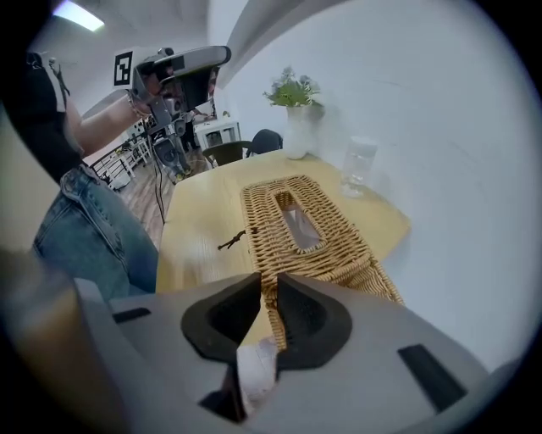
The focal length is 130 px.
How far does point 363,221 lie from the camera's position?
0.265 metres

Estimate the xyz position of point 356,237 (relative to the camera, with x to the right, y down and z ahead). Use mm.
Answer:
(100, 28, 132)

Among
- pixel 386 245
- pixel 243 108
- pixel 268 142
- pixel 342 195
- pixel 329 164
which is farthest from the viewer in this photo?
pixel 243 108

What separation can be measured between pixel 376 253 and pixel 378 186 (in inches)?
8.22

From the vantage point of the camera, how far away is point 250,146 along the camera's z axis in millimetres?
1009

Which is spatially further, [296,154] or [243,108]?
[243,108]

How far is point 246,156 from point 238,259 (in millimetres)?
1108

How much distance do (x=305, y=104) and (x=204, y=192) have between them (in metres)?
0.459

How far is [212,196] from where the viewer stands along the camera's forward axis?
0.386 m

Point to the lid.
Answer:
[262, 212]

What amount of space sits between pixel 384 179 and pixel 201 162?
335.8cm

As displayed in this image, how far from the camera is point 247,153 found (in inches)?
42.32

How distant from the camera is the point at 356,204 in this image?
0.302 m

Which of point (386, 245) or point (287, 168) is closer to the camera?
point (386, 245)

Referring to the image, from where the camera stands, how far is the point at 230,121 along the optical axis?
1.560 metres

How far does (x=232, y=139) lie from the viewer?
1.890m

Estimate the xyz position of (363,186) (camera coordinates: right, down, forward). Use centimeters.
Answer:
(28.9, -8.5, 34.4)

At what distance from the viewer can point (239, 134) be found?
5.558ft
